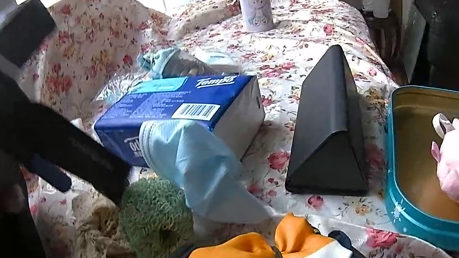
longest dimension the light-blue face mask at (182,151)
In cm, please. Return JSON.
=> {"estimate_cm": 9.3}
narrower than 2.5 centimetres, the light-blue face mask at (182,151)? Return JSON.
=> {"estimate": false}
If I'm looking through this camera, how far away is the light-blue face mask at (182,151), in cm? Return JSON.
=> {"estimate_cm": 17.8}
